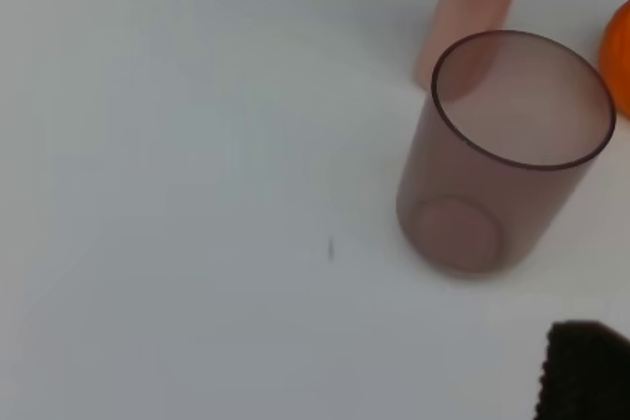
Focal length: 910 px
Input: Robot, how far are your fingertips from the cup?
(A) 28.4 cm (B) 7.8 cm (C) 14.9 cm (D) 4.1 cm
Output: (A) 28.4 cm
